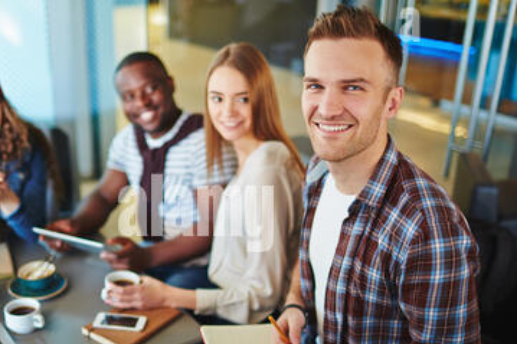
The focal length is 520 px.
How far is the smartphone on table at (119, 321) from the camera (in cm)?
139.9
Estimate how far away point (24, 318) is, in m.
1.378
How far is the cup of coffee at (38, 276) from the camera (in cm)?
159.8
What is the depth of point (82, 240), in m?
1.677
